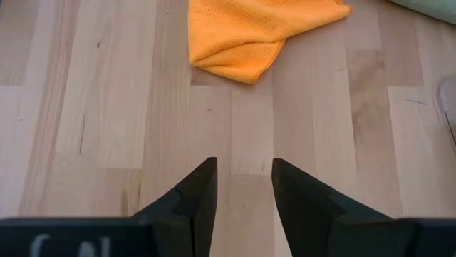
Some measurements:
[request] If the hand keeps moving straight where it points, how far until the fingertips are level with the orange towel at 249,32, in centimetres? Use a full sentence.
[reply] Looking down the gripper's axis, the fingertips are behind the orange towel at 249,32 by 20.0 cm.
